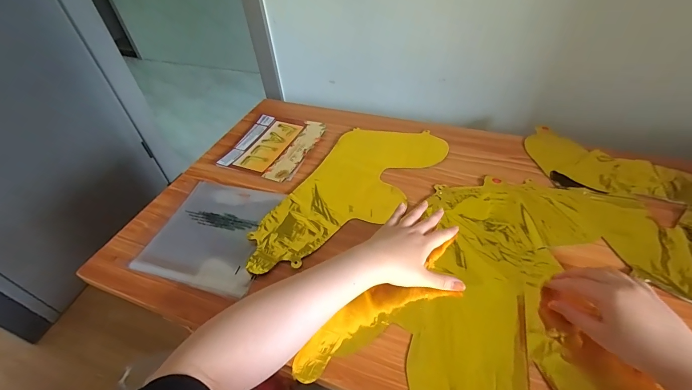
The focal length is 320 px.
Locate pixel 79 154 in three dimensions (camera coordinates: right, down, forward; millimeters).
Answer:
(-1041, -157, 1258)

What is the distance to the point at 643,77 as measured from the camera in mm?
649

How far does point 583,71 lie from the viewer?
698mm

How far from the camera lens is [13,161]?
100.5 cm

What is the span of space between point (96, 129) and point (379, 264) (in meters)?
1.390

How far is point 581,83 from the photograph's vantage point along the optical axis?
0.706m

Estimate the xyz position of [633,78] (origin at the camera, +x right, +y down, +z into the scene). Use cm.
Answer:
(58.8, -23.9, 65.9)

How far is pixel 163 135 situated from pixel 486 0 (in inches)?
65.73

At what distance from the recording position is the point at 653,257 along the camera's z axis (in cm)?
44.9

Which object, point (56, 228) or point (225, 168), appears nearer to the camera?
point (225, 168)

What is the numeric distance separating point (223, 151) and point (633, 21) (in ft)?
2.828

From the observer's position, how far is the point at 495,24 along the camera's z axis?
2.497 ft

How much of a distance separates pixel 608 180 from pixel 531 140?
0.148 m

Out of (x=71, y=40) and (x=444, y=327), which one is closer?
(x=444, y=327)

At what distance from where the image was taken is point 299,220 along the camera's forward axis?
546 millimetres

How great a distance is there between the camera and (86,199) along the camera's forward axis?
1365mm

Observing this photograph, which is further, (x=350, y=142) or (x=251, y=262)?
(x=350, y=142)

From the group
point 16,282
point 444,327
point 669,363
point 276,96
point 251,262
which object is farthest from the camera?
point 16,282

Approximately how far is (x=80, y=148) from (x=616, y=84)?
169.4 centimetres

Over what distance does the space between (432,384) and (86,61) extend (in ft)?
5.030

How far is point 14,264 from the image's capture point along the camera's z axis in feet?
4.027

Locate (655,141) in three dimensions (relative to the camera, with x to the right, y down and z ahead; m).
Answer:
(0.637, -0.109, 0.662)

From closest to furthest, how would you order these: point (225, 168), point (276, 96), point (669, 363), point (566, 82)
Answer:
point (669, 363), point (225, 168), point (566, 82), point (276, 96)
